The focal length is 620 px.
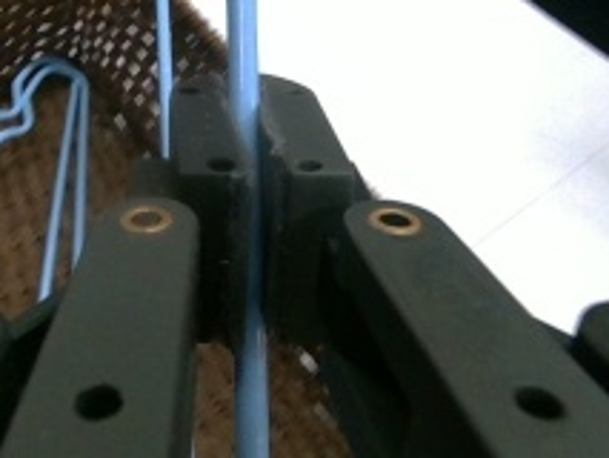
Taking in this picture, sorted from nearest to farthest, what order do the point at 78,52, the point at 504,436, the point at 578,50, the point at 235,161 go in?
the point at 504,436 → the point at 235,161 → the point at 78,52 → the point at 578,50

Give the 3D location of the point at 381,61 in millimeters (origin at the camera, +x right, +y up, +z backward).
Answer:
(64, 144, -544)

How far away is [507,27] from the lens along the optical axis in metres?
0.663

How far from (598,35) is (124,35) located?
118.5cm

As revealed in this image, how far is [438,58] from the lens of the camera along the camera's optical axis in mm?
578

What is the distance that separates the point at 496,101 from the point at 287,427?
1.224 feet

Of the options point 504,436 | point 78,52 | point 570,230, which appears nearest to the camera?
point 504,436

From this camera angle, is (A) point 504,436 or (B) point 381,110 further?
(B) point 381,110

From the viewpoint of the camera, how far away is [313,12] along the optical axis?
55.4 centimetres

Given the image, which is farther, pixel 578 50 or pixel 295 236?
pixel 578 50

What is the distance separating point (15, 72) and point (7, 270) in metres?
0.141

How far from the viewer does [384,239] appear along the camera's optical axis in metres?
0.080

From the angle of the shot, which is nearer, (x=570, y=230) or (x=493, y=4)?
(x=570, y=230)

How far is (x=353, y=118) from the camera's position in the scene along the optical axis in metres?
0.478

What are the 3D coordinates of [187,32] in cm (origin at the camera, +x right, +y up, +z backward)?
(-5.8, 9.7, -29.8)

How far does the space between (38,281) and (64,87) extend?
146 millimetres

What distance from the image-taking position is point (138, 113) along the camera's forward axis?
0.347 m

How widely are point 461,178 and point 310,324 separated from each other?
1.330ft

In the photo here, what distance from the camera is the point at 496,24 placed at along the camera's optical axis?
65.9cm

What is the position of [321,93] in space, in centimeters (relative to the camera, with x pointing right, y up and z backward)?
(1.2, 10.5, -48.4)

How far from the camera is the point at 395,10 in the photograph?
0.607m

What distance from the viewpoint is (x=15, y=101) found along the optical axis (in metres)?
0.329

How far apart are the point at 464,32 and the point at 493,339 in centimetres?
61.0
